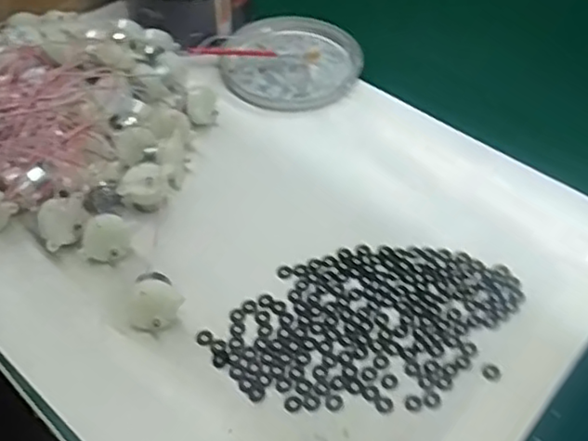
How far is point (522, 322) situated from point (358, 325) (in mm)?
108

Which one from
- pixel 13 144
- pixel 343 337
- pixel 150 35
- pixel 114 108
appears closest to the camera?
pixel 343 337

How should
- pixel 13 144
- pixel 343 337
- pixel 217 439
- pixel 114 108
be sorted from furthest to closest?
pixel 114 108 → pixel 13 144 → pixel 343 337 → pixel 217 439

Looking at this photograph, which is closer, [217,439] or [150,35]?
[217,439]

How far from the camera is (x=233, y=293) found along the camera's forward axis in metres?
0.427

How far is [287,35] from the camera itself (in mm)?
629

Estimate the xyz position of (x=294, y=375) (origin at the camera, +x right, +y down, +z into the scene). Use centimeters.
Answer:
(0.0, 9.6, 39.1)

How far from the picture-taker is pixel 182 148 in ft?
1.667

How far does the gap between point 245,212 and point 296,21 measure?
246mm

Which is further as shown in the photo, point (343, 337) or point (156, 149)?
point (156, 149)

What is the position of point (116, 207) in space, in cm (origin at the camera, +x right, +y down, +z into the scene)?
(-13.5, -1.0, 47.6)

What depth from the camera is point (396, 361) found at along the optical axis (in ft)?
1.310

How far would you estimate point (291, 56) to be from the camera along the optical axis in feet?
1.970

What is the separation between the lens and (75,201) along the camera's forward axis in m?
0.443

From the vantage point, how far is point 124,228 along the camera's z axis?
436mm

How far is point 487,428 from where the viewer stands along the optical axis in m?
0.372

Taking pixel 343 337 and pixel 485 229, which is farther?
pixel 485 229

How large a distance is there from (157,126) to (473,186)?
0.831 ft

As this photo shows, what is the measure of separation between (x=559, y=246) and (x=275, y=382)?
22.8cm

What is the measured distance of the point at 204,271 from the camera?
441mm

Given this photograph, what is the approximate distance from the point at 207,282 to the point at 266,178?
0.384 feet

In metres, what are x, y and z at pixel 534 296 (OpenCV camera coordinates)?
(0.161, 0.051, 0.432)

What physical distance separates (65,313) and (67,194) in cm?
8.6
